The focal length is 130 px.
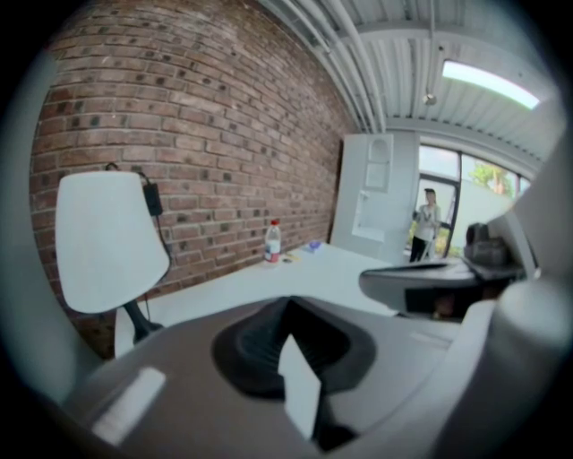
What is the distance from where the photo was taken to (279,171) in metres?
0.790

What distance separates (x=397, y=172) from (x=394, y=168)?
0.296 feet

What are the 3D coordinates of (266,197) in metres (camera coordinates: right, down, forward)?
(-0.122, -0.185, 0.762)

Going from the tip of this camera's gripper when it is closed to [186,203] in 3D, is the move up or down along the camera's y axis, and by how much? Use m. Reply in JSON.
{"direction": "up", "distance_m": 0.156}

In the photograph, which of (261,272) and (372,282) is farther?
(261,272)

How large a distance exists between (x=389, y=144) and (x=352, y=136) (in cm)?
41.4

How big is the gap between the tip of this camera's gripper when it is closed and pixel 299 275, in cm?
49.3

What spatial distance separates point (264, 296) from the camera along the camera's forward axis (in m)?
0.429

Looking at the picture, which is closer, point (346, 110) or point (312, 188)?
point (312, 188)

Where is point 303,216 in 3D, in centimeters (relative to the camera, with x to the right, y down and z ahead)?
(13.8, -11.0, 112.2)

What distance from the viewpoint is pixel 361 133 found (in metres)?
2.122

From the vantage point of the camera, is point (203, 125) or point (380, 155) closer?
point (203, 125)

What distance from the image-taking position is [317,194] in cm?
122.0

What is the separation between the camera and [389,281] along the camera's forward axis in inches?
3.29

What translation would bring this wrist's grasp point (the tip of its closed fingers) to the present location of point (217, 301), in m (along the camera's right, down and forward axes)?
(-0.229, 0.173, 0.257)

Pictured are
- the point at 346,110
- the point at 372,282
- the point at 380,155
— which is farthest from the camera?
the point at 346,110

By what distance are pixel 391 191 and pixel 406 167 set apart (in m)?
0.525

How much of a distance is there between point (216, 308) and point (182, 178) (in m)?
0.466

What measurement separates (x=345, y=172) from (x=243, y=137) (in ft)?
4.003

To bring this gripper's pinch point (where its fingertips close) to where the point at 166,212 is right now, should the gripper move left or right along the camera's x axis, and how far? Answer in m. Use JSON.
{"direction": "left", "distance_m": 0.452}

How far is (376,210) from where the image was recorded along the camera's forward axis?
210.5 cm

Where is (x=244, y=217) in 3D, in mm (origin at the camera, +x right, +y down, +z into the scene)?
(-221, -63, 680)

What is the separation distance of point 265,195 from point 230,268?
0.446m

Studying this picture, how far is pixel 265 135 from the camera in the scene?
0.641 metres

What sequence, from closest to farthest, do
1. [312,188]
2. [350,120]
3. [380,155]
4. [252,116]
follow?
1. [252,116]
2. [312,188]
3. [380,155]
4. [350,120]

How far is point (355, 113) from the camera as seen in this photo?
5.688 feet

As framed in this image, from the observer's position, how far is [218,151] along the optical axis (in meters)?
0.485
